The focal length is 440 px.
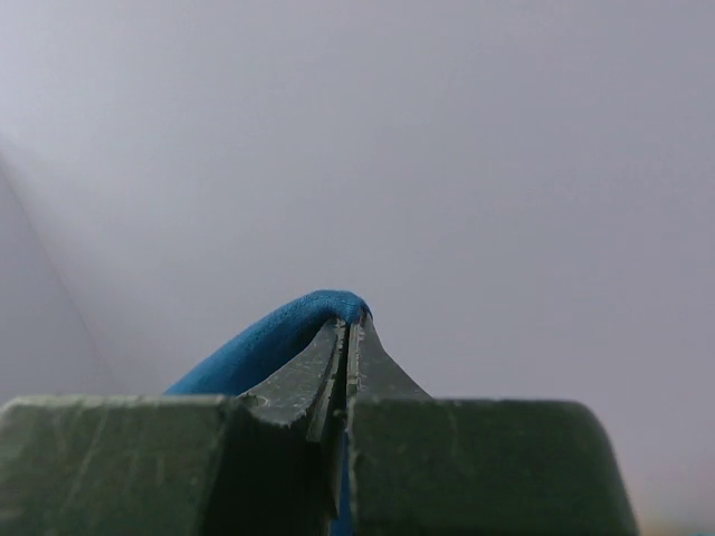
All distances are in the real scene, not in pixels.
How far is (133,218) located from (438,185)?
20.00 inches

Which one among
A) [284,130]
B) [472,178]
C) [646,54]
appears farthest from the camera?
[284,130]

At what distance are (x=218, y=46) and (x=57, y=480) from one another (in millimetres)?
615

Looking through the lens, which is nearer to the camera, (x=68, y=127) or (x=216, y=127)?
(x=216, y=127)

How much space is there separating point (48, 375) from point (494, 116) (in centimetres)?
92.0

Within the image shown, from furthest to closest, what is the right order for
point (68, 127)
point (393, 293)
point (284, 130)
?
point (68, 127) > point (393, 293) > point (284, 130)

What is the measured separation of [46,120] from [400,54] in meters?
0.583

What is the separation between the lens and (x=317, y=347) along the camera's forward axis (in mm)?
108

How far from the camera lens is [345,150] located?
0.552 meters

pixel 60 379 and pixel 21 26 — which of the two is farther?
pixel 60 379

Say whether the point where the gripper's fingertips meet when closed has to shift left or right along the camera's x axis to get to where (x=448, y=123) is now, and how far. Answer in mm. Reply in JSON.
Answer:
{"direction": "right", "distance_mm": 99}

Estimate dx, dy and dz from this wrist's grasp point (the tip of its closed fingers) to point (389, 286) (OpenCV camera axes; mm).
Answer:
(37, 11, 468)

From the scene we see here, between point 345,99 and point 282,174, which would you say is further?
point 282,174

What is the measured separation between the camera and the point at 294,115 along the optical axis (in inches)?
21.82

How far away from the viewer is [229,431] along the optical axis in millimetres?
35

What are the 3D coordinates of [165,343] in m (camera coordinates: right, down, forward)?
(-0.382, 0.148, 0.833)

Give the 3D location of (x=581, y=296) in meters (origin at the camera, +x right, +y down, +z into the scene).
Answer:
(0.264, 0.038, 0.536)

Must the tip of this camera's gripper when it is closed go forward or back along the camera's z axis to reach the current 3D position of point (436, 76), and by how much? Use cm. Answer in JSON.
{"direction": "forward", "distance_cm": 33.3}

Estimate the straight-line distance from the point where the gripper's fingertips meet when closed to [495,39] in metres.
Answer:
0.415

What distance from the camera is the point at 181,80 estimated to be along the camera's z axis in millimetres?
584

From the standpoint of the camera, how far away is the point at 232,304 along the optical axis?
28.79 inches

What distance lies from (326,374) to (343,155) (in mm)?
492

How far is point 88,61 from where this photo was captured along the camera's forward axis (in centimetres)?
61.8

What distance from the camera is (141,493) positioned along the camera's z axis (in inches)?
1.17

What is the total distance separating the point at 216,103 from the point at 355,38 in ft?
0.696

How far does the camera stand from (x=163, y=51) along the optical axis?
574 mm

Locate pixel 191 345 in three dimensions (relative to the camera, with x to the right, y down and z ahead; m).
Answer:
(-0.324, 0.148, 0.810)
